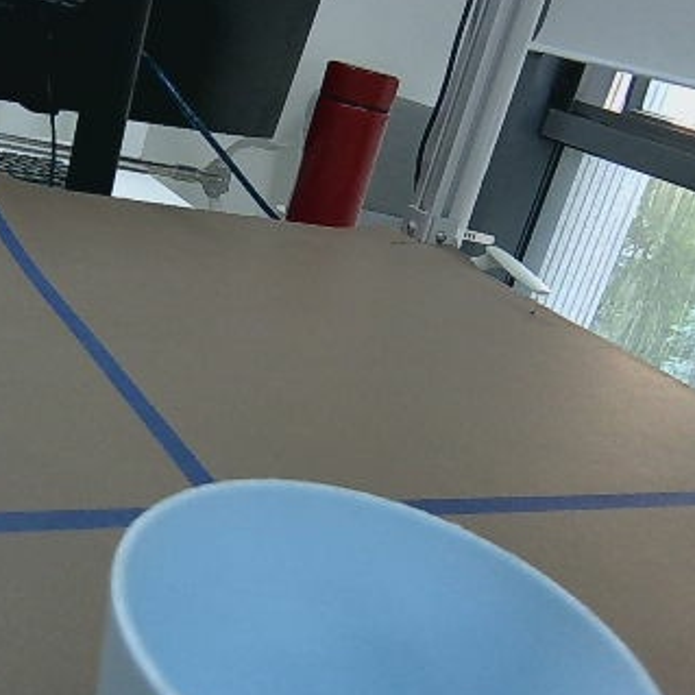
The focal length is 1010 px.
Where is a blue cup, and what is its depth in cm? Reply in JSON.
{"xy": [338, 678], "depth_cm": 17.3}
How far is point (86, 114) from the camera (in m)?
0.747
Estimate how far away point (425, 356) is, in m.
0.550
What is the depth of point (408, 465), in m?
0.408
